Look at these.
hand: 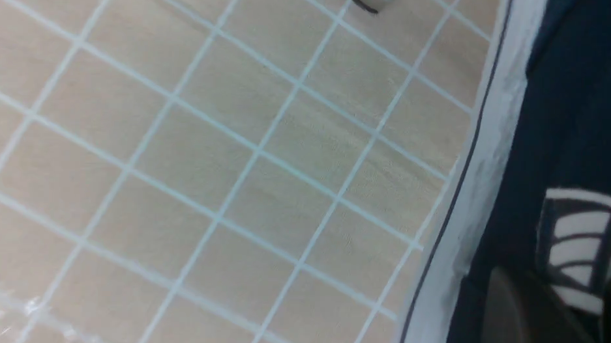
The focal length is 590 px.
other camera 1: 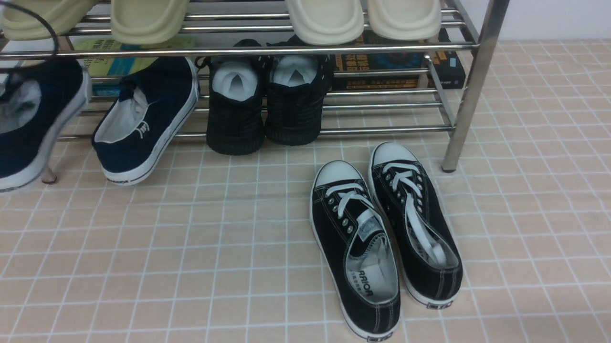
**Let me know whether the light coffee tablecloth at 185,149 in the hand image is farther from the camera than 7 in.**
Yes

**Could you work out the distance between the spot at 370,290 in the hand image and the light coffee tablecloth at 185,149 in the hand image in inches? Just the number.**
4.7

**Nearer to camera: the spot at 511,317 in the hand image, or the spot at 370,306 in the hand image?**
spot at 511,317 in the hand image

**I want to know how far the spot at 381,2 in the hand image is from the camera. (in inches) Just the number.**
11.1

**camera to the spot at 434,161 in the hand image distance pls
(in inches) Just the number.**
12.3

